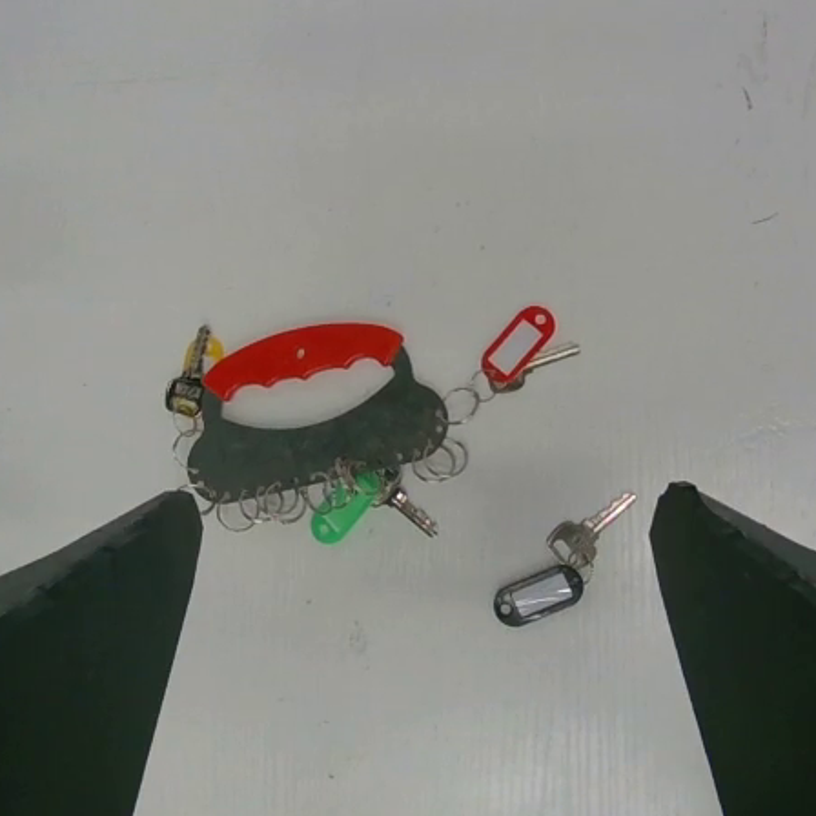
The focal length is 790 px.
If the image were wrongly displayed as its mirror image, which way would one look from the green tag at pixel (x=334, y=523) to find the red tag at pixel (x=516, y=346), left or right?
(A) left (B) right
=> A
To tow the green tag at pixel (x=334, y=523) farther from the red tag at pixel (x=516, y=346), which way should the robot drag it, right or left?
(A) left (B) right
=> A
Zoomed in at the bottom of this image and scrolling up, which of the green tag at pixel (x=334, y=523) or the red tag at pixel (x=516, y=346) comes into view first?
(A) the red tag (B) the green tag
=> B
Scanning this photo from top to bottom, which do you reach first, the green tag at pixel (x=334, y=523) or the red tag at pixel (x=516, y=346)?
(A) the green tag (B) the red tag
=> B
